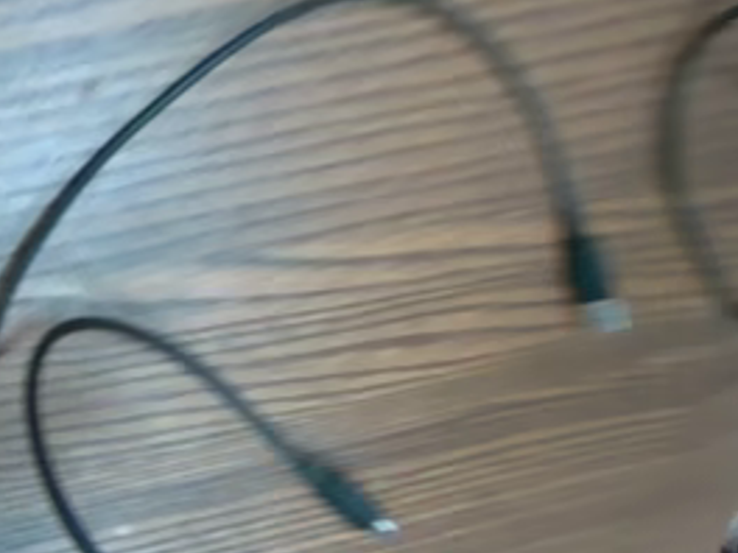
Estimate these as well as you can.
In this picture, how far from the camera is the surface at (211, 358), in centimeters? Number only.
30.2
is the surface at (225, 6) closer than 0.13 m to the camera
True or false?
false
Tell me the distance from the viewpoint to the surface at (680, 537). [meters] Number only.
0.412
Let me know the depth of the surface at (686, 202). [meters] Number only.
0.403
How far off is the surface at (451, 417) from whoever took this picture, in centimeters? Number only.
35.0
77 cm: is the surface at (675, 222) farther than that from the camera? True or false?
false
